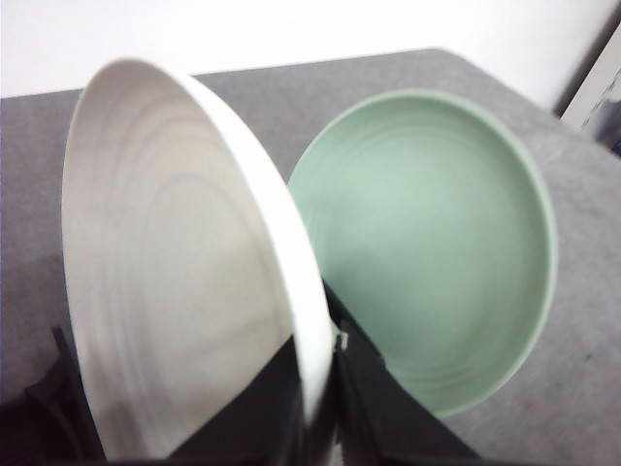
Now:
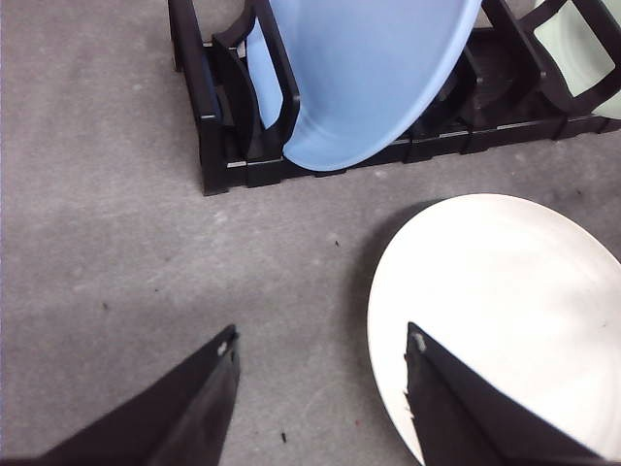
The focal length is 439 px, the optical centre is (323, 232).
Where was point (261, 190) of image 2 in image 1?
out of view
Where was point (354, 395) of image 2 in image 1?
out of view
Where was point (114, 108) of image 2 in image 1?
out of view
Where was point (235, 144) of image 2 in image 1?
out of view
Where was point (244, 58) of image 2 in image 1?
out of view
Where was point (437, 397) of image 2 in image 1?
on the gripper
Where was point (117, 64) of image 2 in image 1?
out of view
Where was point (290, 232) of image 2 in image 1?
out of view
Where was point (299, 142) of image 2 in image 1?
out of view
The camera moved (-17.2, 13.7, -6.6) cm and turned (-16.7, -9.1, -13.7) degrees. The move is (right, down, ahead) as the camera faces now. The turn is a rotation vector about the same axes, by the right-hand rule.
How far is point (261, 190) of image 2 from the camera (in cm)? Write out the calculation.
In image 1: out of view, so can't triangulate
Depth by eye ≈ 30.9 cm
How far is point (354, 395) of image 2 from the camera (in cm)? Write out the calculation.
In image 1: out of view, so can't triangulate
Depth by eye ≈ 26.5 cm
